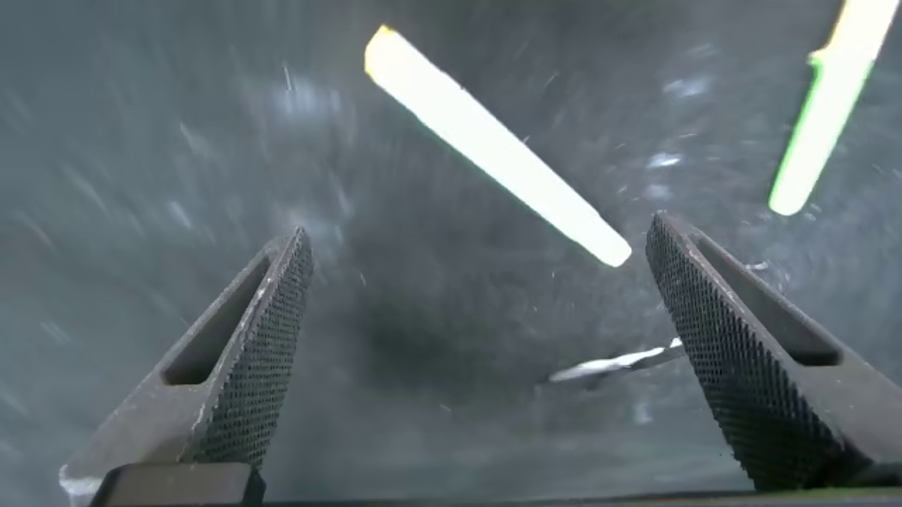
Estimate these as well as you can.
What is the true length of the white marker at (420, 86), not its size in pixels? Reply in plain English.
Taking its longest dimension, the white marker at (420, 86) measures about 15.2 centimetres.
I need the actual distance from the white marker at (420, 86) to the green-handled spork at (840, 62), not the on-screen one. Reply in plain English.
The real-world distance between the white marker at (420, 86) and the green-handled spork at (840, 62) is approximately 20.1 centimetres.
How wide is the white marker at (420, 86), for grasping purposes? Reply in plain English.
Width-wise, the white marker at (420, 86) comes in at 1.9 centimetres.
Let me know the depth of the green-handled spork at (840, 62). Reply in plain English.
The camera sees the green-handled spork at (840, 62) at a depth of 21.2 centimetres.
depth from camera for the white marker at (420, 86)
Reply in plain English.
From the viewpoint of this photo, the white marker at (420, 86) is 17.5 centimetres away.
